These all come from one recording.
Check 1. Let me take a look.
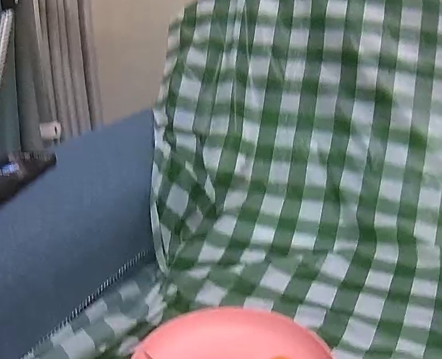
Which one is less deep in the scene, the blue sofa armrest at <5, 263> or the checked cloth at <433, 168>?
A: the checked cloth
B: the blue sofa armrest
B
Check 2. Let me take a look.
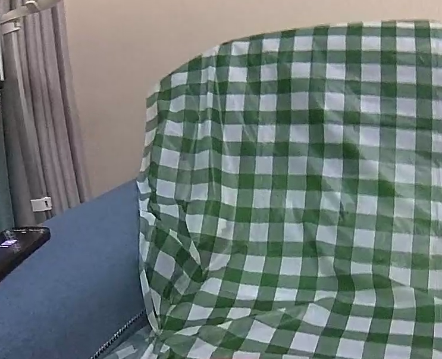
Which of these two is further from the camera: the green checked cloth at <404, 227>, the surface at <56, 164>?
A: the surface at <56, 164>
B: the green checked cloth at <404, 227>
A
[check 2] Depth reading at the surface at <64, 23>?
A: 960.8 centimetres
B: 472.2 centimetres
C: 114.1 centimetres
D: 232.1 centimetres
C
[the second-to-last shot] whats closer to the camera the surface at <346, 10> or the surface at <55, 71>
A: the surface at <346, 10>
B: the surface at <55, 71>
A
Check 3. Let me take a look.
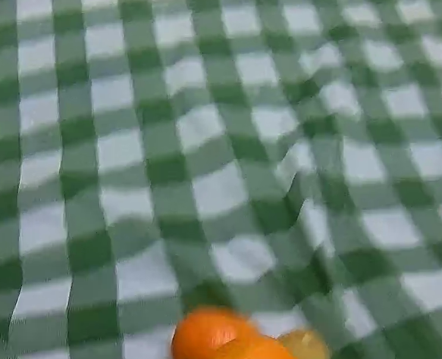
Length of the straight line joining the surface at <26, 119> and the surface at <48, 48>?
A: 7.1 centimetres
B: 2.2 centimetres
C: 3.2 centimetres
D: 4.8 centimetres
A
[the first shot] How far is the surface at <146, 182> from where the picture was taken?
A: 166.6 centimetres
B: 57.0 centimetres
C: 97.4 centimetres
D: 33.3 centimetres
B
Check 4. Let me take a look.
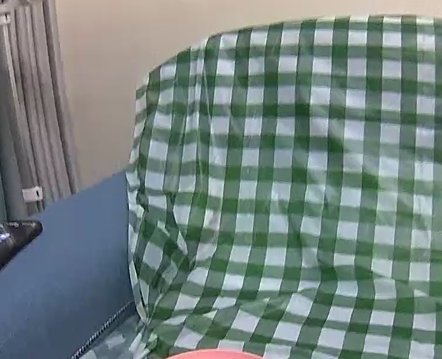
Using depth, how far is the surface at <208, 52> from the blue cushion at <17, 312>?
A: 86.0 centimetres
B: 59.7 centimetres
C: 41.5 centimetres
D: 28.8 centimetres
B
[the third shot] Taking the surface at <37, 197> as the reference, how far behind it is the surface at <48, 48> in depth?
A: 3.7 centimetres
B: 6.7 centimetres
B
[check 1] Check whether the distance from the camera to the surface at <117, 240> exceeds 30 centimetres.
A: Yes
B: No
A
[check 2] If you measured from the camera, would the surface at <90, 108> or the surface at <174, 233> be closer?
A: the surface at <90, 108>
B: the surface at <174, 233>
B
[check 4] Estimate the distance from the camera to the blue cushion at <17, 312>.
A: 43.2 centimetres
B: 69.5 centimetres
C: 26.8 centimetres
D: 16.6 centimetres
A
